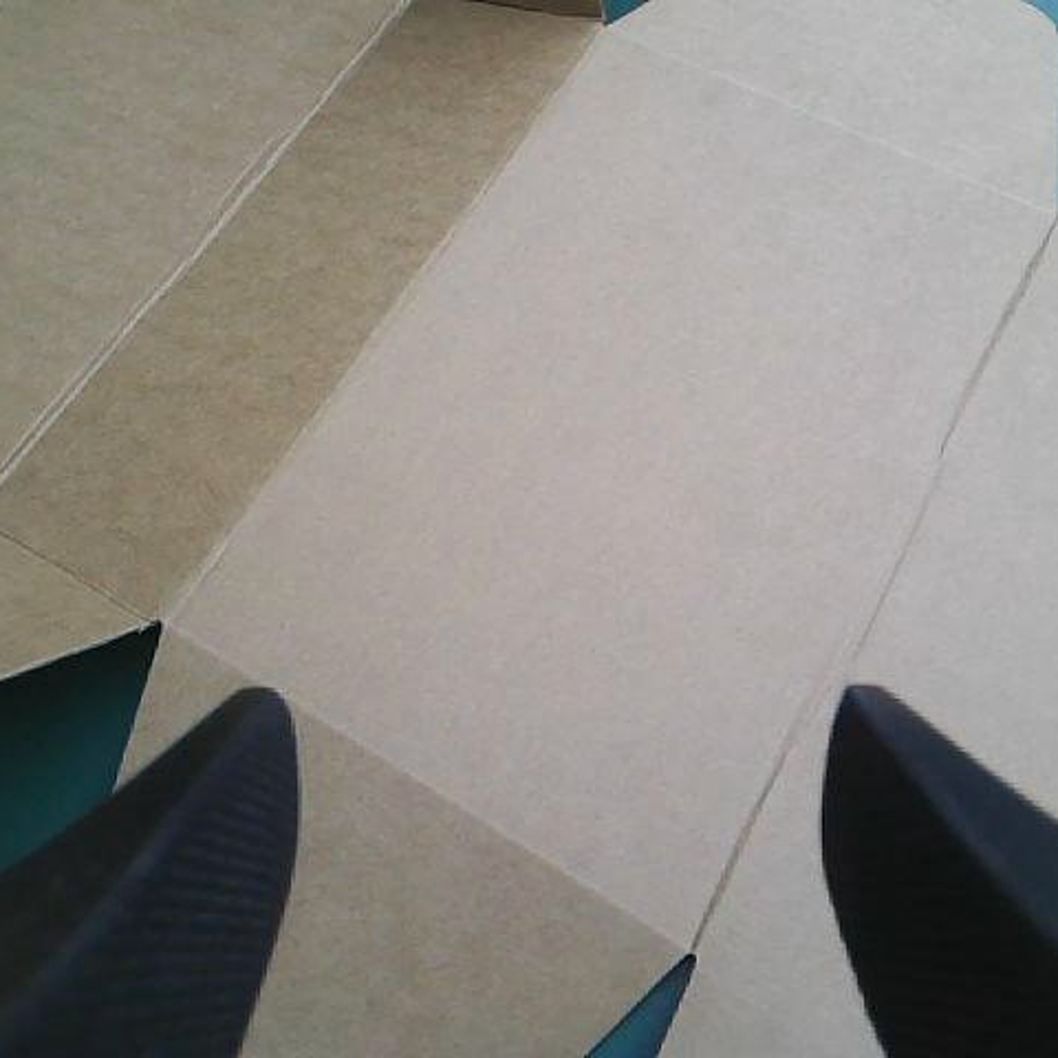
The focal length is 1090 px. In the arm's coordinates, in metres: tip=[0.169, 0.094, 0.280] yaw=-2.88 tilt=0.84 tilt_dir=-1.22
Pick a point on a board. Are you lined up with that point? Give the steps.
Board: pixel (565, 441)
Going straight down, the gripper lands at: (613, 923)
Offset right in the picture ~ -0.013 m
Offset up in the picture ~ 0.148 m
Picture right, in the arm's axes = (cos(yaw), sin(yaw)) = (cos(-2.88), sin(-2.88)) = (-0.966, -0.259)
Picture up, in the arm's axes = (-sin(yaw), cos(yaw)) = (0.259, -0.966)
Move = offset right * picture right + offset up * picture up = -0.013 * (-0.966, -0.259) + 0.148 * (0.259, -0.966) = (0.051, -0.140) m
Goal = tip + move = (0.169, 0.094) + (0.051, -0.140) = (0.220, -0.046) m
Distance to move = sqrt(0.051**2 + (-0.140)**2) = 0.149 m
Lined up (within 0.02 m)? 0.149 >= 0.02, so no
